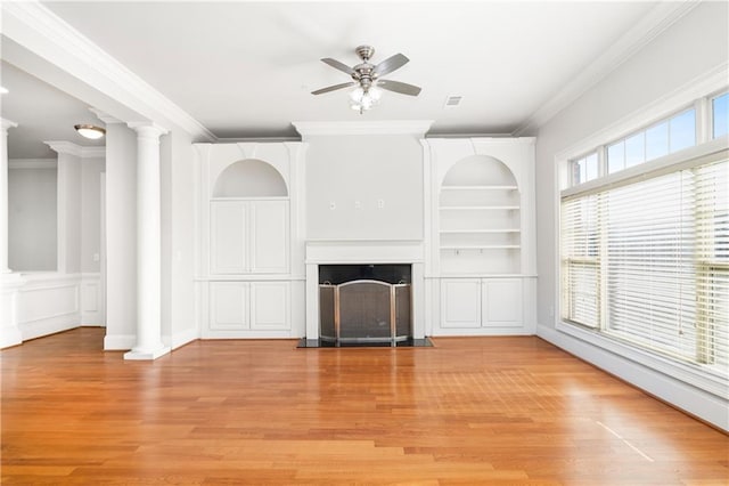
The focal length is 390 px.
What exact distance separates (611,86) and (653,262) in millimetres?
1598

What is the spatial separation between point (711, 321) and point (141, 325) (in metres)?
5.02

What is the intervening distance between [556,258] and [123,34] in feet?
15.4

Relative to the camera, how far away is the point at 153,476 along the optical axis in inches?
79.5

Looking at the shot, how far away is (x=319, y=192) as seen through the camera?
523 cm

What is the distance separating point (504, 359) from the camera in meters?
4.08

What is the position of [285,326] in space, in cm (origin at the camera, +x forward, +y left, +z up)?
(516, 104, -110)

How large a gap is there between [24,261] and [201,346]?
423cm

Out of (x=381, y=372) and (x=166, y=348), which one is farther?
(x=166, y=348)

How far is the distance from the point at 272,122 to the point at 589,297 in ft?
13.7

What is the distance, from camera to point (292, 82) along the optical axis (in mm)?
3848

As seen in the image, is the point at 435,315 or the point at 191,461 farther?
the point at 435,315

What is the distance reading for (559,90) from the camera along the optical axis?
161 inches

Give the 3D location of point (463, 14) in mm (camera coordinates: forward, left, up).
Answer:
(2758, -691, 1602)

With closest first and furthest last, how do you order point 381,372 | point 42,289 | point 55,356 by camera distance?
point 381,372, point 55,356, point 42,289

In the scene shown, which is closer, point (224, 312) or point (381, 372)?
point (381, 372)

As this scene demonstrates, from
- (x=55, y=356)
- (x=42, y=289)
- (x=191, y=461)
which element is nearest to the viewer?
(x=191, y=461)

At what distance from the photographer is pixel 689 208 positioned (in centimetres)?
273

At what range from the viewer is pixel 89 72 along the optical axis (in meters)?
3.22

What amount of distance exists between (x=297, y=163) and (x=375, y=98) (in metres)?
2.12

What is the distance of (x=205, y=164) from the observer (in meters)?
5.21

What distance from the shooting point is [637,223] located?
3.26 meters

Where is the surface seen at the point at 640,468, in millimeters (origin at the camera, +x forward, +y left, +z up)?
(2051, -1441, -1173)
